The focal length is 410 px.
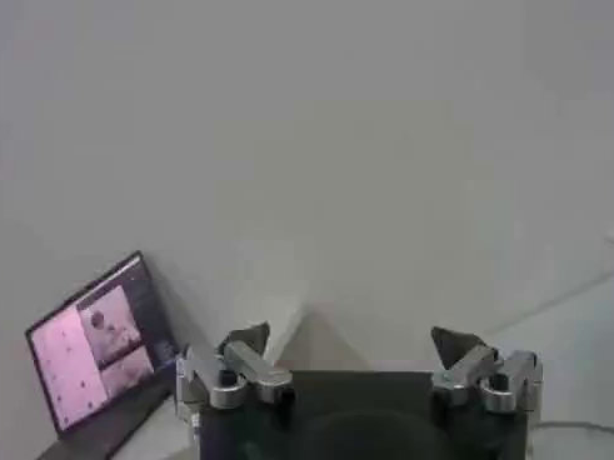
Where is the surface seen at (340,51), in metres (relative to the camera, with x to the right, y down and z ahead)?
(0.053, -0.277, 0.638)

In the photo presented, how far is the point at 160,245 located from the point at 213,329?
191mm

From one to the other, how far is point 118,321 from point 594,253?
2.785ft

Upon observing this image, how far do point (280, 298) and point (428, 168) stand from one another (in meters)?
0.349

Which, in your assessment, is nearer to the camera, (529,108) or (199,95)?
(529,108)

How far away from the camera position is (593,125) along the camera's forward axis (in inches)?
22.19

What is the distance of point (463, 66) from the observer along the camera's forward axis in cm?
59.4

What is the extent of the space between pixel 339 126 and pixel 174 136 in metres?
0.299

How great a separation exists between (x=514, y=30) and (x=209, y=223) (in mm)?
580

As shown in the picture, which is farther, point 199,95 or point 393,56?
point 199,95

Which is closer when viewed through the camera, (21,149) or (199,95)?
(199,95)

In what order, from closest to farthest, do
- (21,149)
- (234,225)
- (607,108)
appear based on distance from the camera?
(607,108) → (234,225) → (21,149)

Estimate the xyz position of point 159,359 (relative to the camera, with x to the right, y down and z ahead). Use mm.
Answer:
(-271, 239, 776)

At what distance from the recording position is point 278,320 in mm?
713

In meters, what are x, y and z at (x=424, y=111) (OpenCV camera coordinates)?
(0.181, -0.182, 0.624)

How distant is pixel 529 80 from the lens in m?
0.574

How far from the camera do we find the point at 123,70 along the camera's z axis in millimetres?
745

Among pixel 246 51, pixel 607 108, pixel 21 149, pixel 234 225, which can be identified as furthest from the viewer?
pixel 21 149

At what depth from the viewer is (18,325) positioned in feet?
3.112

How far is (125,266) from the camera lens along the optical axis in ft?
2.701

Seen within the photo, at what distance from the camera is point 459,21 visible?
58.2cm

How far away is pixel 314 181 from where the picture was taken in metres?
0.697

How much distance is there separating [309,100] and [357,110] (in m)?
0.079
